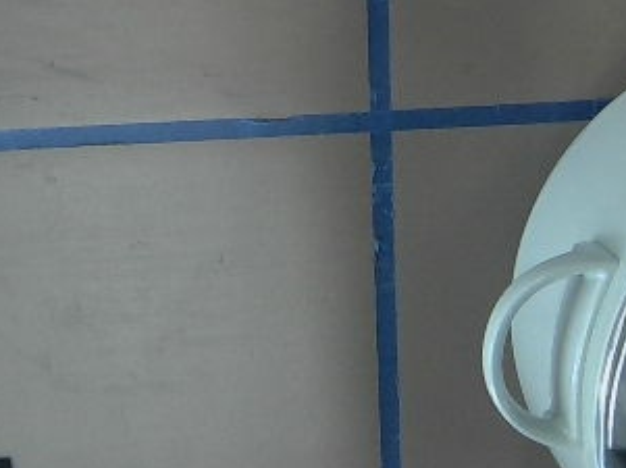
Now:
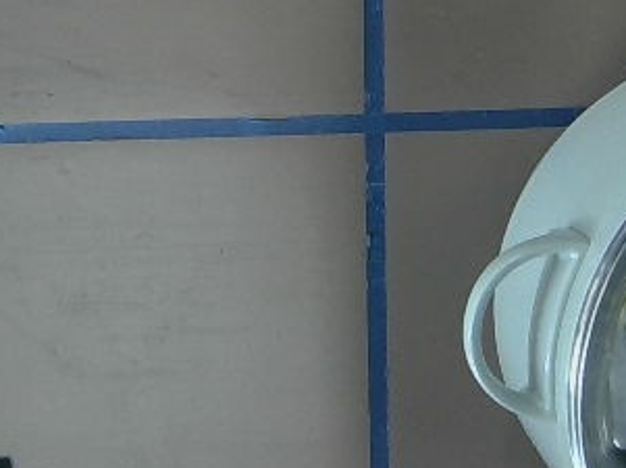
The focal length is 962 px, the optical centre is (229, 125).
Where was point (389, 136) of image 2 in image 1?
[397, 134]
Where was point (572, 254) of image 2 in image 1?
[600, 274]
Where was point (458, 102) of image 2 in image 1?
[470, 97]
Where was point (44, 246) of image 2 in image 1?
[34, 258]
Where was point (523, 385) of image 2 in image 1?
[546, 410]
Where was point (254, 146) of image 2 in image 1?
[253, 148]
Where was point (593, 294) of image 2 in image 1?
out of view
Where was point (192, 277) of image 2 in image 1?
[191, 287]
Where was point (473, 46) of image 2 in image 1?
[485, 37]
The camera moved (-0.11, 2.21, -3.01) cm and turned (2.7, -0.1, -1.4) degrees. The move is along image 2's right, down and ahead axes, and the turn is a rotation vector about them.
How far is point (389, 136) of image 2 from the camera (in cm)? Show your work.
In image 1: (397, 134)
Lens distortion: small
Corrected for the turn = (397, 134) rotated by (-2.7, 0.1, 1.4) degrees = (398, 184)
Disparity in y = 184 − 136 = 48 px
Pixels from centre = 184 − 125 = 59 px
Depth = (focal length × move down − pixels from centre × move ahead) / disparity = (962 × 2.21 − 59 × (-3.01)) / 48 = (2126.02 − (-177.59)) / 48 = 2303.61 / 48 = 48.0 cm
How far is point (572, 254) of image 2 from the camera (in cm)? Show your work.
In image 1: (600, 274)
Lens distortion: small
Corrected for the turn = (600, 274) rotated by (-2.7, 0.1, 1.4) degrees = (601, 330)
Disparity in y = 330 − 254 = 76 px
Pixels from centre = 330 − 125 = 205 px
Depth = (focal length × move down − pixels from centre × move ahead) / disparity = (962 × 2.21 − 205 × (-3.01)) / 76 = (2126.02 − (-617.05)) / 76 = 2743.07 / 76 = 36.1 cm
